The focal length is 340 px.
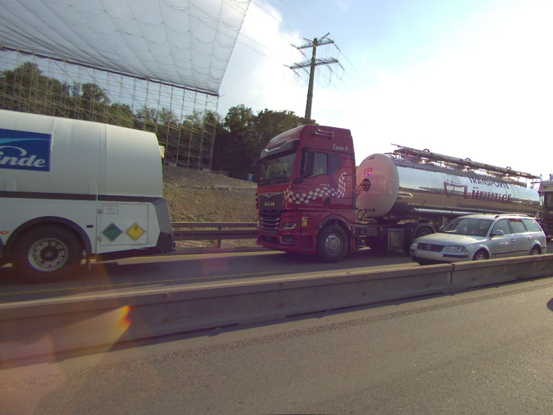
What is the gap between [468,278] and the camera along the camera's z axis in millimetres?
6646

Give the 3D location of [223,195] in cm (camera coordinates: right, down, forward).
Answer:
(-1084, -241, 7077)

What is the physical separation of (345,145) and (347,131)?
1.82 ft

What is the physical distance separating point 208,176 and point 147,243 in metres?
73.1

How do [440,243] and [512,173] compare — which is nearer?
[440,243]

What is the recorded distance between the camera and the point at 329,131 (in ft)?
31.5

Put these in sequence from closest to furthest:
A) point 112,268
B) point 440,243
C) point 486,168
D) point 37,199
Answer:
point 37,199
point 112,268
point 440,243
point 486,168

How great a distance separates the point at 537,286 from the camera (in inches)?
253

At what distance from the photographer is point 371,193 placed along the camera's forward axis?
37.6 feet

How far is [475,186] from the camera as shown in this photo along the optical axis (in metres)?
13.1

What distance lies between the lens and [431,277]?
6.21 meters

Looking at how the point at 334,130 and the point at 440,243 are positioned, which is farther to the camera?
the point at 334,130

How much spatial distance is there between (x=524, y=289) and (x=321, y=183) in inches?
206

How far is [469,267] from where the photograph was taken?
263 inches

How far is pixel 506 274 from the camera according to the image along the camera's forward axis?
720 centimetres

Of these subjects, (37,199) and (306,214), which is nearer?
(37,199)

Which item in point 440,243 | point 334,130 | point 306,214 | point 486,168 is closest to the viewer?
point 440,243

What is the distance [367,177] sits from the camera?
11514 mm

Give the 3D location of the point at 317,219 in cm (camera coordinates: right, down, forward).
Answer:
(115, 32, 934)

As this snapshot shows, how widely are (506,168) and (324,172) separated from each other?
10.2 meters

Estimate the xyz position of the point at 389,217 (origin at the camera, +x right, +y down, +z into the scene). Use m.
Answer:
(4.03, 0.35, 11.89)

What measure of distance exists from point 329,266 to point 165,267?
3876 millimetres

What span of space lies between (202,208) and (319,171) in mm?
57161
